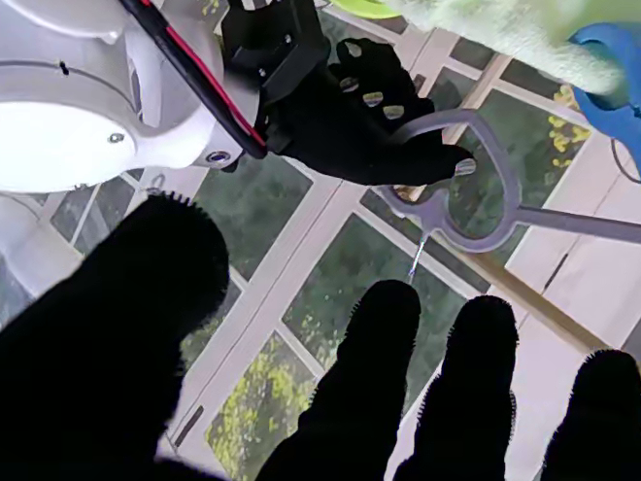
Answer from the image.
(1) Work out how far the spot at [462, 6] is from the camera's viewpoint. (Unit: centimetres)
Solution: About 27.4 centimetres.
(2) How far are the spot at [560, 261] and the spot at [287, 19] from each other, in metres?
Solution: About 0.355 metres.
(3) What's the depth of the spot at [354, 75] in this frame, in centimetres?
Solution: About 33.7 centimetres.
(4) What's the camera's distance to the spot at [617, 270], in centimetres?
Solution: About 46.3 centimetres.
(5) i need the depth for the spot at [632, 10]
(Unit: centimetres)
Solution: About 25.8 centimetres.
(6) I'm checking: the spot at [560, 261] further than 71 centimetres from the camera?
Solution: No.
